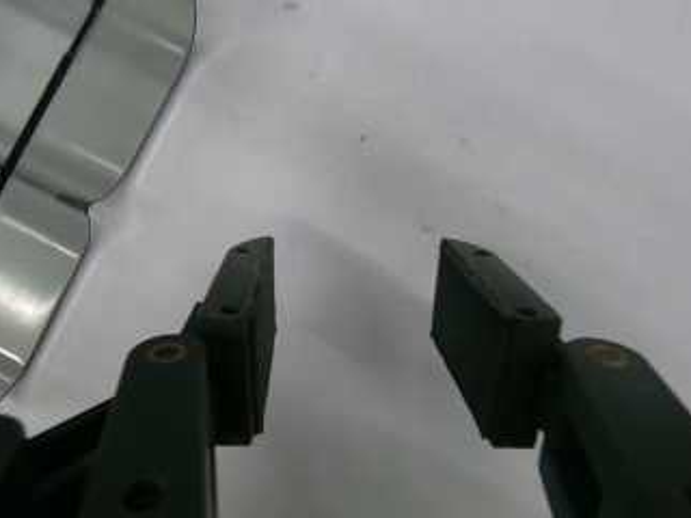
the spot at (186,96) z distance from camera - 129 mm
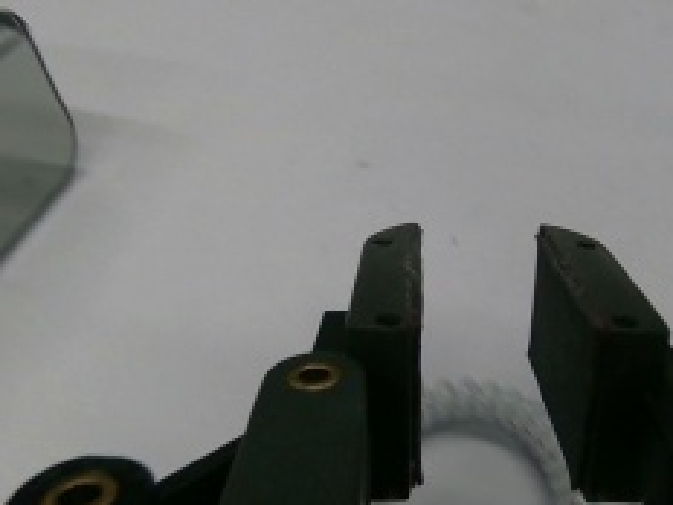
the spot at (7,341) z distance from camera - 167 mm
